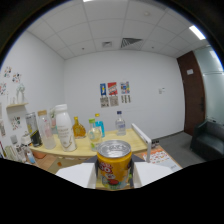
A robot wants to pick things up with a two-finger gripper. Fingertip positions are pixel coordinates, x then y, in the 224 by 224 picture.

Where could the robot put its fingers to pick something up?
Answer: [[57, 169], [65, 166]]

